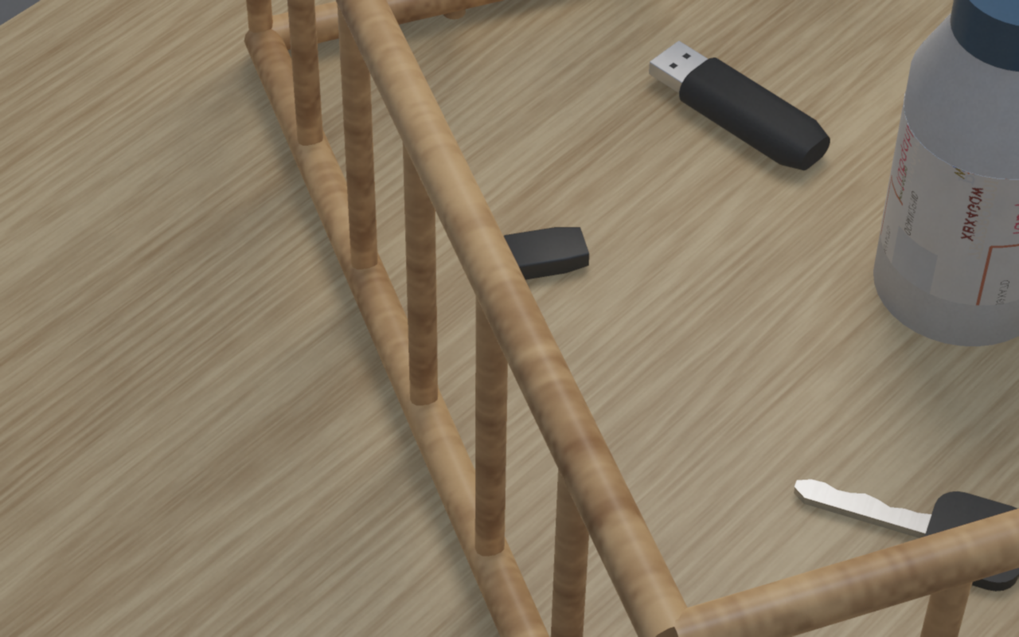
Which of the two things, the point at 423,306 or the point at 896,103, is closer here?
the point at 423,306

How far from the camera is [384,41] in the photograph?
506 mm

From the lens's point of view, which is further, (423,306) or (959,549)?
(423,306)

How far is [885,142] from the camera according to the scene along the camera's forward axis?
0.638m

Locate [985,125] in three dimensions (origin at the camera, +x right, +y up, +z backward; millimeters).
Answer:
(105, 43, -540)

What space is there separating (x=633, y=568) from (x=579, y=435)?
0.030 meters

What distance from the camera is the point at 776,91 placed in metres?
0.650

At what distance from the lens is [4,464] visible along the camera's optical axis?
1.849 ft

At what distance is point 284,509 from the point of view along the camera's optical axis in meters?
0.556

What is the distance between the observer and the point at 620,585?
0.419m

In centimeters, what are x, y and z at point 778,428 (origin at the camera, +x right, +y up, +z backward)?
(6.3, -2.6, -57.3)

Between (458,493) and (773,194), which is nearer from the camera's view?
(458,493)

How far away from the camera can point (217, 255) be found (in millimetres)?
608

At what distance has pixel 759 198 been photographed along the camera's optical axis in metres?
0.624

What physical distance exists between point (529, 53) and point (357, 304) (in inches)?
4.20

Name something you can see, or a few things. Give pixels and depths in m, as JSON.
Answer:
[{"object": "plug", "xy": [742, 107], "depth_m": 0.632}]

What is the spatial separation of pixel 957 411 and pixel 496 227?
156 mm

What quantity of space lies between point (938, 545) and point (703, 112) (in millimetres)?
237
